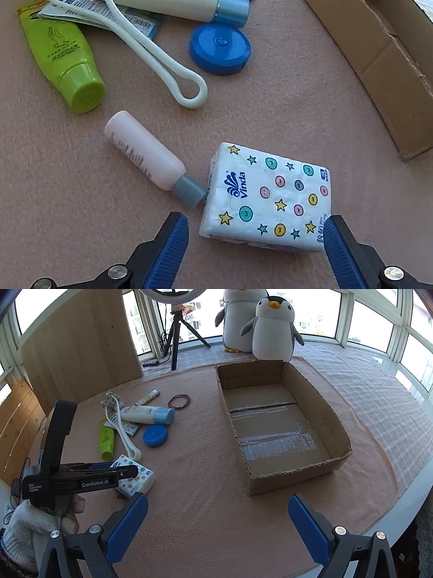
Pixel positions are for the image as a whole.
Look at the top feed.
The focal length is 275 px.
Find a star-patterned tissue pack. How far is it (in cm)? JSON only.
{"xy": [268, 202], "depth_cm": 14.7}
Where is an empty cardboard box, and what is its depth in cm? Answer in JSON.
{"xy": [388, 50], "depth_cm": 22.6}
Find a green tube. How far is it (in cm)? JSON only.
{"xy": [61, 50], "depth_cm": 15.1}
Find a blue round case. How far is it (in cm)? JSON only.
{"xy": [220, 48], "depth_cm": 20.5}
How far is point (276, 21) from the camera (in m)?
0.265
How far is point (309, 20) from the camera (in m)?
0.289
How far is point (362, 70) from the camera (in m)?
0.263
